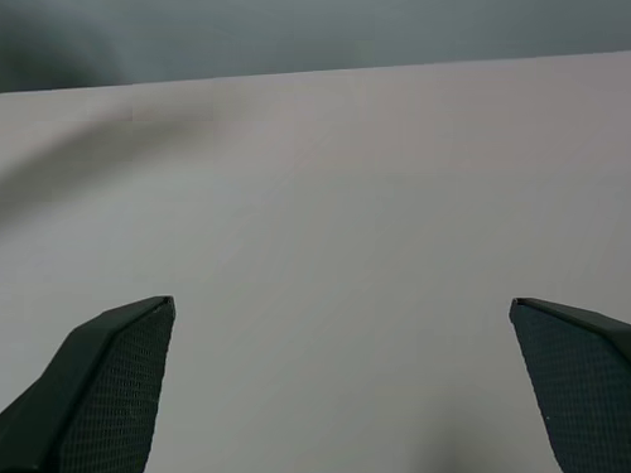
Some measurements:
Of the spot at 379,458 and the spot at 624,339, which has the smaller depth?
the spot at 624,339
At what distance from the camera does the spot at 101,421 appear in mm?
approx. 65 millimetres
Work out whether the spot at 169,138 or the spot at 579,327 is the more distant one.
the spot at 169,138
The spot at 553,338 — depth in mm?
approx. 89 millimetres
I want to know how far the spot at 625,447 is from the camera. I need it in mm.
approx. 70 millimetres
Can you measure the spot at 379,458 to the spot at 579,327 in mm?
approx. 78 millimetres
